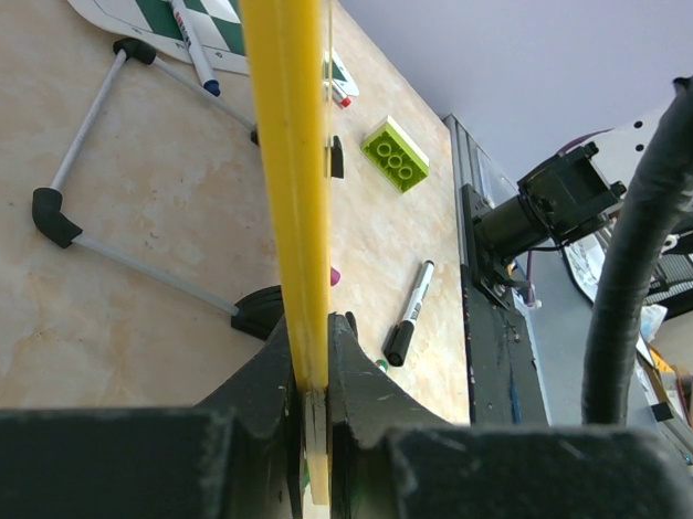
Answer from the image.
distance, fingertips to the marker at (x=401, y=331):
7.9 inches
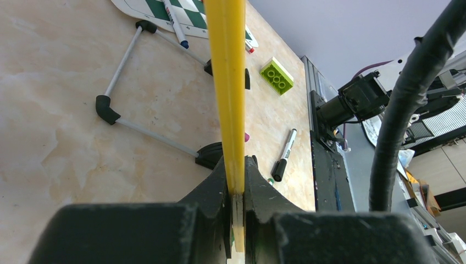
distance, fingertips to the lime-green plastic brick:
13.9 inches
